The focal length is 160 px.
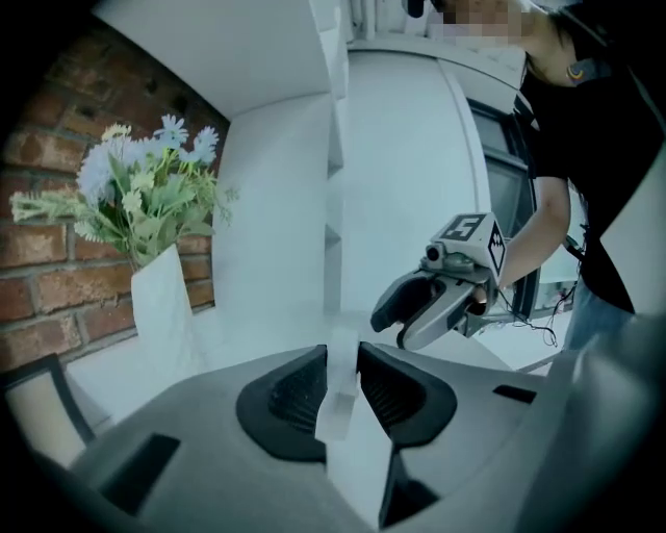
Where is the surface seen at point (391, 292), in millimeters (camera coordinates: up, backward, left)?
(-34, -196, -71)

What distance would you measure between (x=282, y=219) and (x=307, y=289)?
11.9 cm

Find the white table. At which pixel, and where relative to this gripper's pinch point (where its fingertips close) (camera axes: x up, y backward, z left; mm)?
[245,336], offset (-84, -155, 187)

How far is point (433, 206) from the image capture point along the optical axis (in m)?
0.473

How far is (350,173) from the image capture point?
18.79 inches

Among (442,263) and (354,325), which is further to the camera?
(354,325)

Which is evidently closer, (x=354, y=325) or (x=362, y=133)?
(x=354, y=325)

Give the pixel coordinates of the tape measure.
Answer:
(335, 401)

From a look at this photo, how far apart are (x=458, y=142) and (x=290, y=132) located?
68.8cm

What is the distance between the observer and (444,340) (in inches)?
11.93

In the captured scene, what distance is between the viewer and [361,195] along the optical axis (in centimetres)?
48.1

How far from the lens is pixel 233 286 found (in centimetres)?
25.9

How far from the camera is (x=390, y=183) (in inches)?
18.59

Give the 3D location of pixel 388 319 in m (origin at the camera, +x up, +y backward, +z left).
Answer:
(-0.062, -0.175, -0.060)

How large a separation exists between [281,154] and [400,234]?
1.319 feet

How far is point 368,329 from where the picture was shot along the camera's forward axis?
388mm

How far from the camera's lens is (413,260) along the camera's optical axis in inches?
19.12

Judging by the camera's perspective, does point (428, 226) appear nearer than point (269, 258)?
No

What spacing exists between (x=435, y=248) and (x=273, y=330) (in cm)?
28.5
